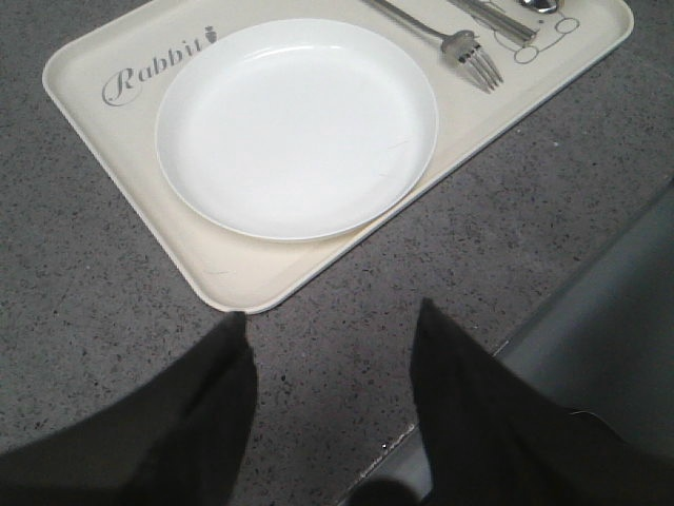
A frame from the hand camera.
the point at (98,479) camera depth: 2.4 inches
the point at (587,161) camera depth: 13.3 inches
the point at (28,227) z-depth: 12.9 inches
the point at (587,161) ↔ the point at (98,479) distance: 13.6 inches
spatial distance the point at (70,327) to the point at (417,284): 7.9 inches
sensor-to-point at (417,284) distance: 11.9 inches
